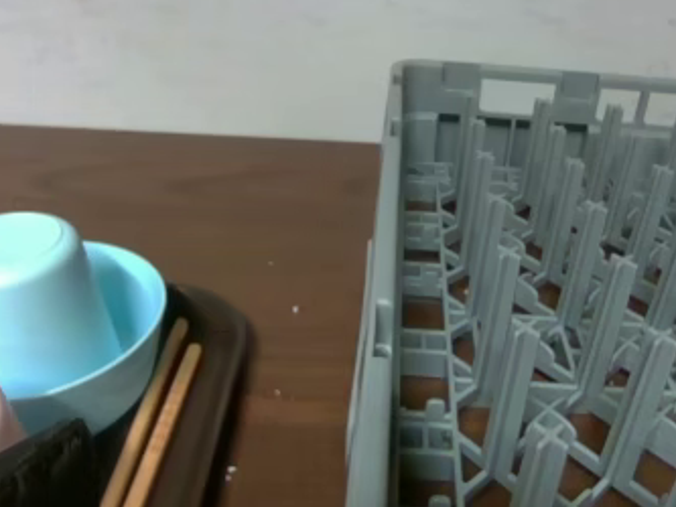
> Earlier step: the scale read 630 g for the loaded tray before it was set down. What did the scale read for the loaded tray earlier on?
630 g
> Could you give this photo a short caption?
Tray of dishes beside a grey rack
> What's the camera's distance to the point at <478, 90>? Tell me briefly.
Around 49.7 centimeters.
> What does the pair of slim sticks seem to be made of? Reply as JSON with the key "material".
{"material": "wood"}
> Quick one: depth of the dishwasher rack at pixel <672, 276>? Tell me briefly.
33.8 centimeters from the camera.
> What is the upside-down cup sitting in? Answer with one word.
Bowl
